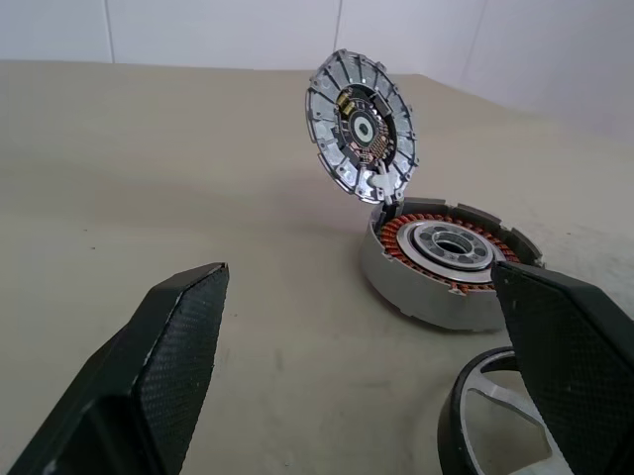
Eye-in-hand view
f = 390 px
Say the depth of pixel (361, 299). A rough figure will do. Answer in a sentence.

The distance from the camera to pixel (361, 299) is 20 cm.

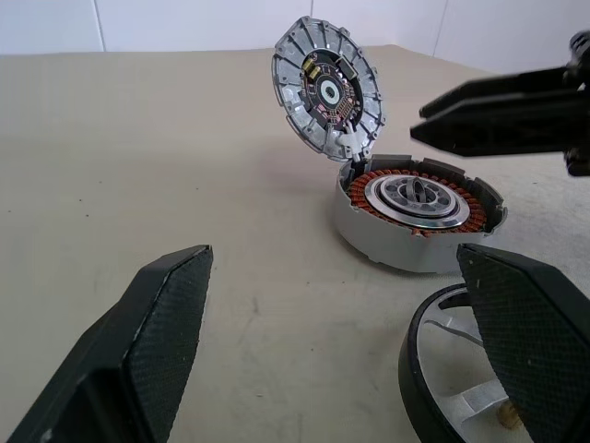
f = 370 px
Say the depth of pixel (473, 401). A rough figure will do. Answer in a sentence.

The distance from the camera to pixel (473, 401) is 10 cm.

